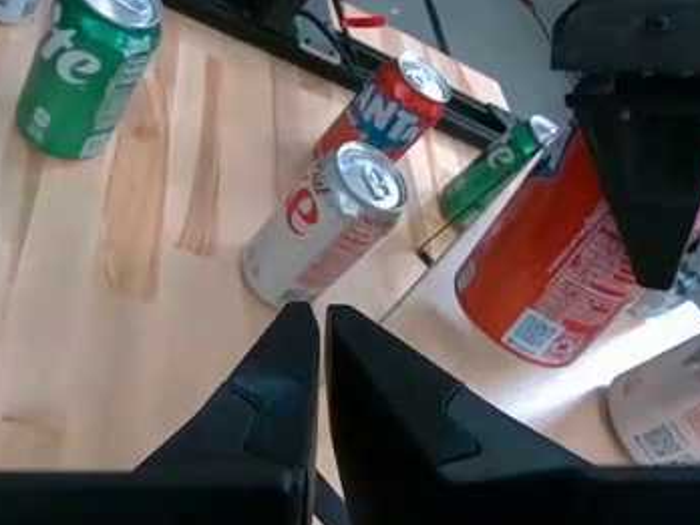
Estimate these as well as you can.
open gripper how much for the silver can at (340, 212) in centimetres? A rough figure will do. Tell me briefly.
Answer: Best guess: 6 centimeters.
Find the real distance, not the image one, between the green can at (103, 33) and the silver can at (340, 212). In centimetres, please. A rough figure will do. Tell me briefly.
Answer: Close to 17 centimeters.
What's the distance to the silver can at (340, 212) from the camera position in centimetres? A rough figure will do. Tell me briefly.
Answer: Roughly 39 centimeters from the viewpoint.
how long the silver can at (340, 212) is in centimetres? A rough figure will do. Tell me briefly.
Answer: Maybe 13 centimeters.
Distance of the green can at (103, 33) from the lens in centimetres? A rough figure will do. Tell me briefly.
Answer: 37 centimeters, roughly.
